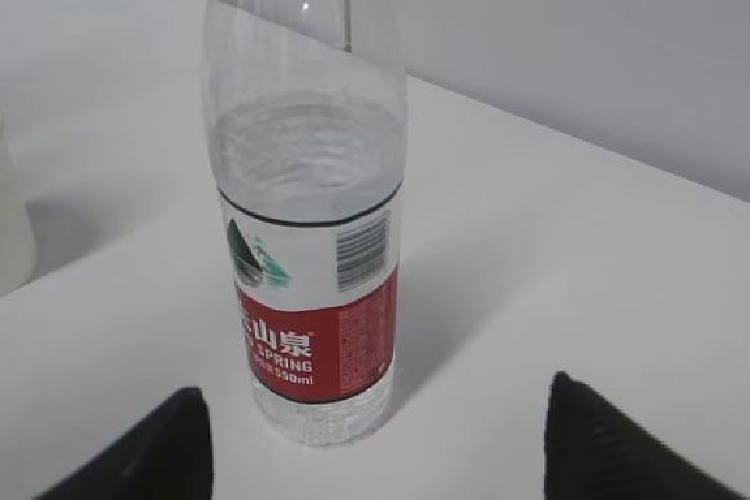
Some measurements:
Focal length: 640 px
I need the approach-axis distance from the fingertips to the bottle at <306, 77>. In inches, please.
~3.0 in.
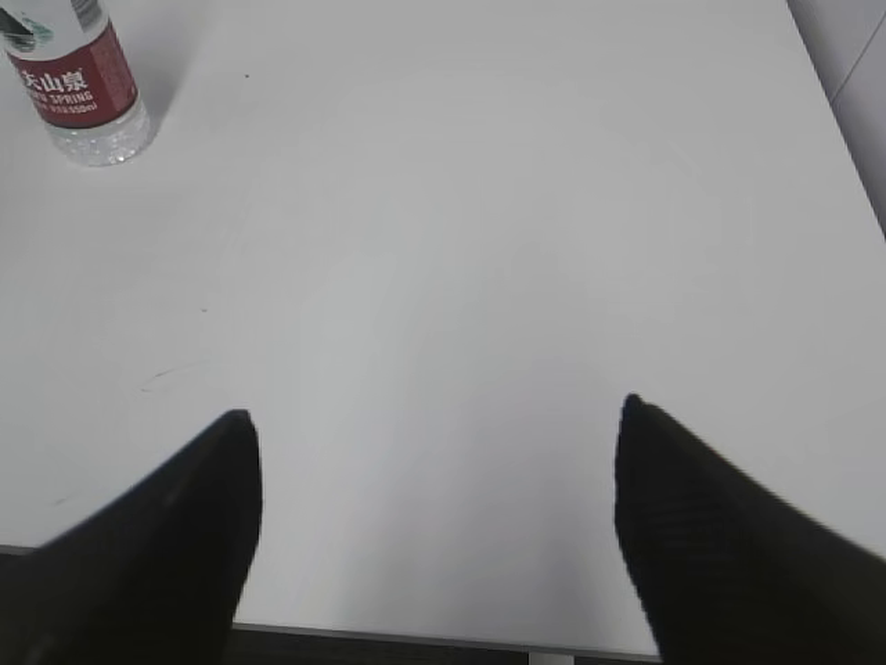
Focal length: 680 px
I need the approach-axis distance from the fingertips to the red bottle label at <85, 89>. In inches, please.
~12.9 in.
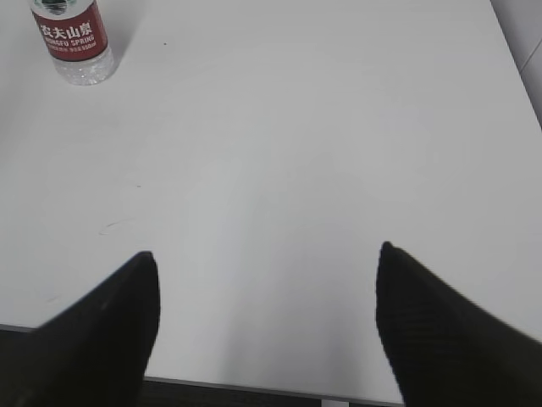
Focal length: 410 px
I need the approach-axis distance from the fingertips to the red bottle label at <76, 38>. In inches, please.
~13.3 in.
